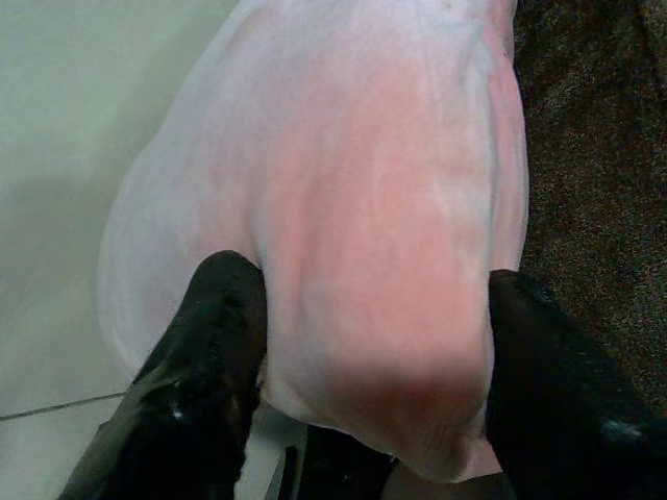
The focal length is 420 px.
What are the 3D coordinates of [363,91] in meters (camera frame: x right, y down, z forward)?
(0.006, -0.031, 0.084)

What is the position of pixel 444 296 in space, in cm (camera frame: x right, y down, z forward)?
(1.8, 0.8, 7.0)

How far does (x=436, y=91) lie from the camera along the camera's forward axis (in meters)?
0.082

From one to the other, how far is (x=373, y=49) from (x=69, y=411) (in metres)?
0.409

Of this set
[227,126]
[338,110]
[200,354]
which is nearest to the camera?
[200,354]

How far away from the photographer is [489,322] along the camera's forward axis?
0.076 meters

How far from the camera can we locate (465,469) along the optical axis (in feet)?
0.264

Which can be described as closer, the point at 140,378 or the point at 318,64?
the point at 140,378

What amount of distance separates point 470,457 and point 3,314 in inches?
17.36

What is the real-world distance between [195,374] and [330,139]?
0.049 metres

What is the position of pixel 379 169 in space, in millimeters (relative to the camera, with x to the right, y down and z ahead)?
(8, -14, 75)

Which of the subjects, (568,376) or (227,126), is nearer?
(568,376)

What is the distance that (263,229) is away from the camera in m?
0.087

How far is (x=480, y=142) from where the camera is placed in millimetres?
80

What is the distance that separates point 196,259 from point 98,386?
13.29 inches

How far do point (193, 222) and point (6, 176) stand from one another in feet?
1.374

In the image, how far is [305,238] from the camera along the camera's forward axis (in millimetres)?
78

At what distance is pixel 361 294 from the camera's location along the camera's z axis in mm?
71

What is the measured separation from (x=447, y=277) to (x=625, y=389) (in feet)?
0.100

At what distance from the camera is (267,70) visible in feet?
0.341

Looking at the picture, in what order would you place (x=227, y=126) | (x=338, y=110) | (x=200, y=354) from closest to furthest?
(x=200, y=354), (x=338, y=110), (x=227, y=126)

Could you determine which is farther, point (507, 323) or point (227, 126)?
point (227, 126)

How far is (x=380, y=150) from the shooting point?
77mm
